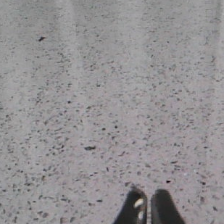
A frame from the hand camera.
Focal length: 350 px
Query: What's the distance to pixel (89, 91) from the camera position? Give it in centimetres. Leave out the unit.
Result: 24.9
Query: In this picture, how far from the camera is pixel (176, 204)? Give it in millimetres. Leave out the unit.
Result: 163
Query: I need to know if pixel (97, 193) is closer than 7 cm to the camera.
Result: no
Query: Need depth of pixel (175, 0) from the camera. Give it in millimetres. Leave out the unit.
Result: 390
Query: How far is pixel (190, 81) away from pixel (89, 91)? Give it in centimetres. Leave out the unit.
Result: 7.2
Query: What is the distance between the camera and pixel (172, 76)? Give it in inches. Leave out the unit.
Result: 10.1
